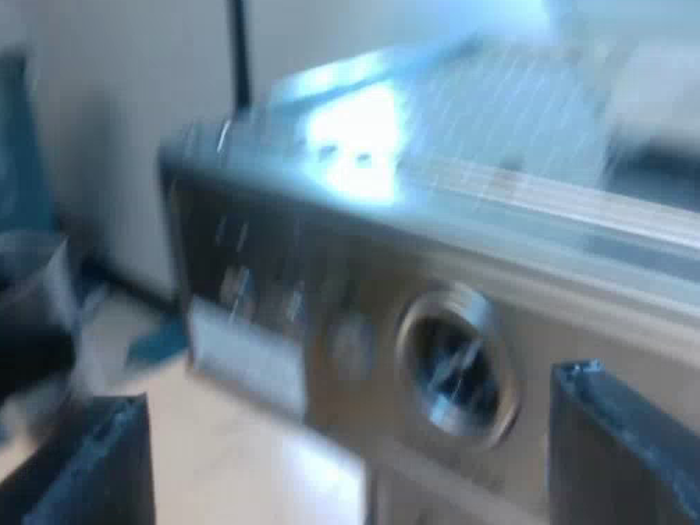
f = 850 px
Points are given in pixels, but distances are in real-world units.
(1) how far between the point at (518, 488) and the point at (696, 121)
Answer in a sentence.
Solution: The distance of the point at (518, 488) from the point at (696, 121) is about 0.115 metres.
(2) Estimate the distance between the camera and the point at (654, 38). Tell me briefly.
Solution: The scene depth at the point at (654, 38) is 0.233 metres.
(3) the depth at the point at (518, 488)? Answer in a sentence.
Solution: From the lens, the point at (518, 488) is about 0.249 metres away.
(4) How far does the camera sit from the point at (356, 56)? Answer in a sentence.
Solution: The estimated depth of the point at (356, 56) from the camera is 1.304 metres.
(5) For this image, determine the depth of the point at (496, 366). Answer in a sentence.
Solution: From the viewpoint of this photo, the point at (496, 366) is 0.236 metres away.
(6) depth of the point at (376, 166)
Answer in a sentence.
Solution: The estimated depth of the point at (376, 166) from the camera is 0.285 metres.
(7) what is distance of the point at (120, 163) to the camera
Tell me briefly.
Solution: The depth of the point at (120, 163) is 1.948 metres.
